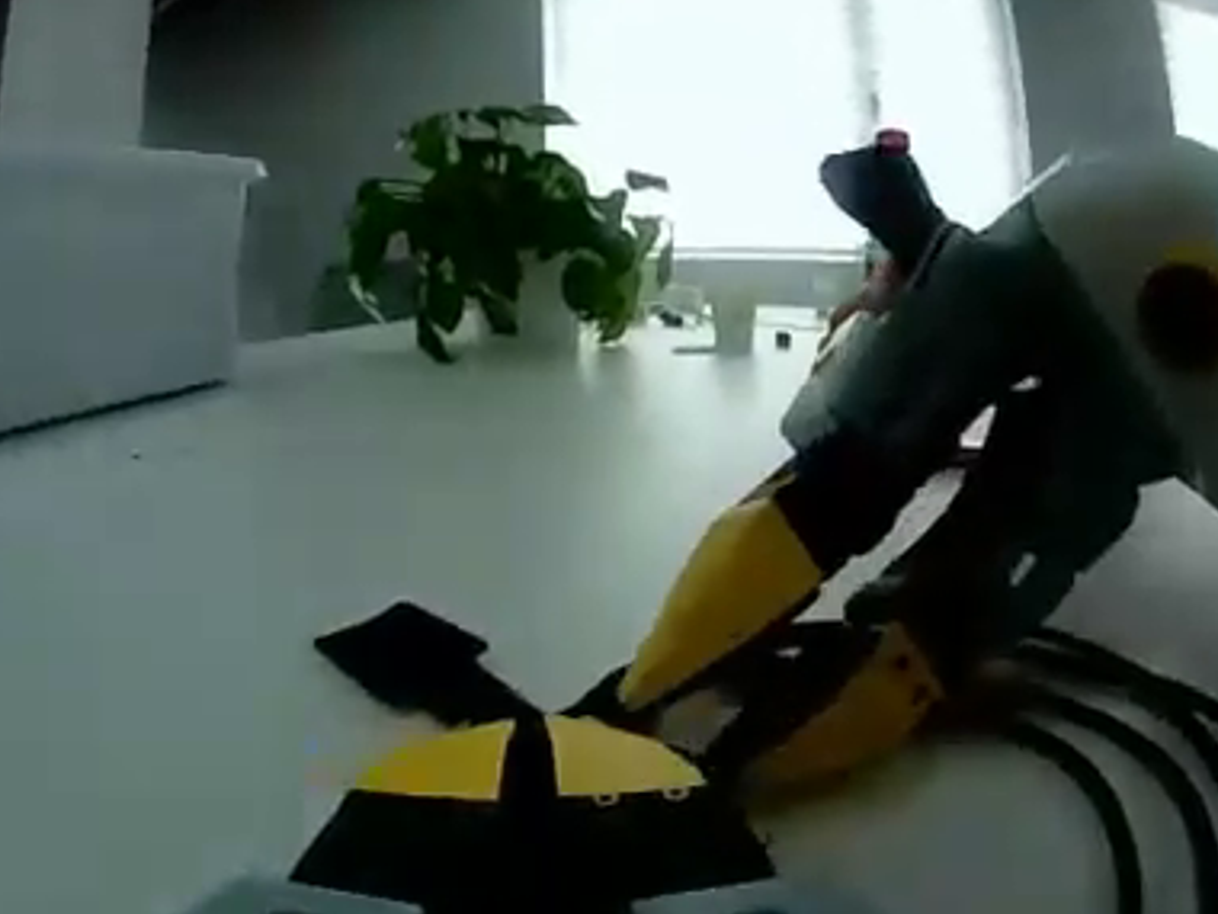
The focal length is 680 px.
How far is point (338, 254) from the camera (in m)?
3.032
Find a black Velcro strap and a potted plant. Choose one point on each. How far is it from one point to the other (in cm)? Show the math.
Black Velcro strap: pixel (411, 659), depth ~ 17.6 cm
Potted plant: pixel (495, 226), depth ~ 81.4 cm
Gap across the image ~ 28.0 cm
Depth gap = 81.4 - 17.6 = 63.8 cm
Straight-line distance = sqrt(gap across the image**2 + depth gap**2) = sqrt(28.0**2 + 63.8**2) = 69.7 cm
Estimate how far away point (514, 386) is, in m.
0.619
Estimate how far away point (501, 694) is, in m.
0.159
